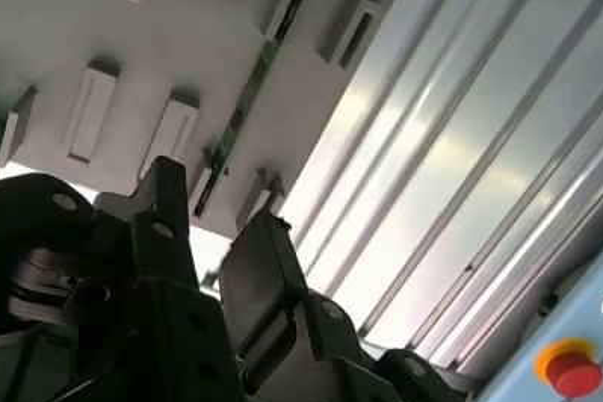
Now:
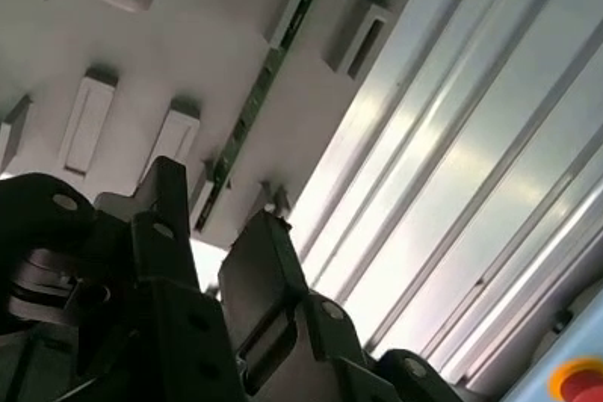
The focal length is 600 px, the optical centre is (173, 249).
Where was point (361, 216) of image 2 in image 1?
[354, 203]
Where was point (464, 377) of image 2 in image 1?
[455, 360]
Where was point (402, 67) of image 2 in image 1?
[392, 60]
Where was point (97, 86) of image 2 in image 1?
[100, 77]
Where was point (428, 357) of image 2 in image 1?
[421, 341]
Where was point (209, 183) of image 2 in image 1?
[207, 170]
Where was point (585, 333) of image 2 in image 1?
[570, 315]
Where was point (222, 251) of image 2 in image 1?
[221, 240]
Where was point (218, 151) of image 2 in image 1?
[216, 140]
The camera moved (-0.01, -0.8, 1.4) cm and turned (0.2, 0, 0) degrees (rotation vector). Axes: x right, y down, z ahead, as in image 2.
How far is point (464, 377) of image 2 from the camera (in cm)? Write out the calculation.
In image 1: (455, 360)
Lens distortion: small
Corrected for the turn = (455, 360) rotated by (-0.2, 0, 0) degrees = (455, 362)
Shift in y = 362 - 377 = -15 px
Pixels from centre = 362 - 249 = 113 px
Depth = (focal length * move down - pixels from centre * move ahead) / shift = (600 * (-0.8) - 113 * 1.4) / (-15) = (-480 - 158.2) / (-15) = -638.2 / (-15) = 42.5 cm
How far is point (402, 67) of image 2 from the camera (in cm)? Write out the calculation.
In image 1: (392, 60)
Lens distortion: small
Corrected for the turn = (392, 60) rotated by (-0.2, 0, 0) degrees = (392, 62)
Shift in x = 392 - 402 = -10 px
Pixels from centre = 392 - 173 = 219 px
Depth = (focal length * move right - pixels from centre * move ahead) / shift = (600 * (-0.01) - 219 * 1.4) / (-10) = (-6 - 306.6) / (-10) = -312.6 / (-10) = 31.3 cm
